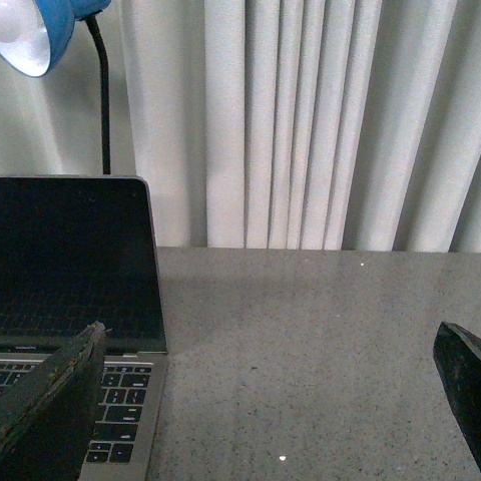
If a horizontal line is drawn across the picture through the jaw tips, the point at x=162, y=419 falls below it.
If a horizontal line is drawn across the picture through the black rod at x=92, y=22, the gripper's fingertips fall below it.
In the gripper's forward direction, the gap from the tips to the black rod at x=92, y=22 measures 40.7 cm.
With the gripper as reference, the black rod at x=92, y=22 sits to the left.
